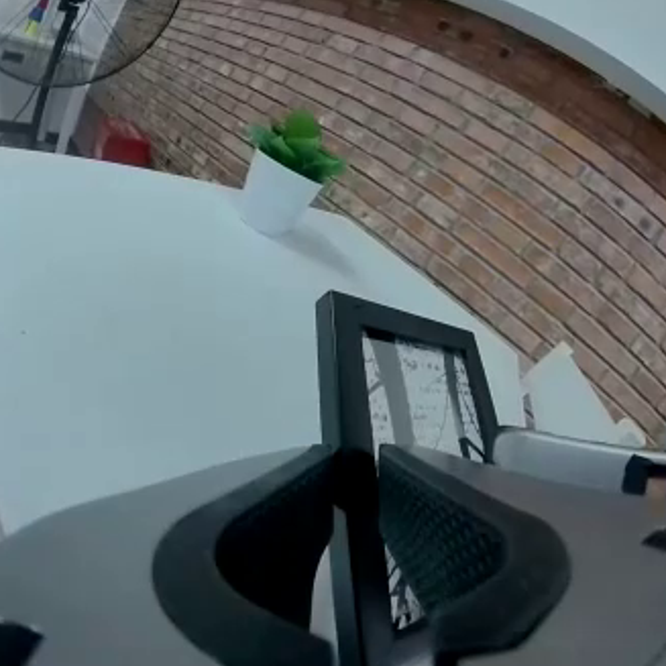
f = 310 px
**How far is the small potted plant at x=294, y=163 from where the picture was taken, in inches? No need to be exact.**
15 in

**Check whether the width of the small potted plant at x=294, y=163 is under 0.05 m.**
No

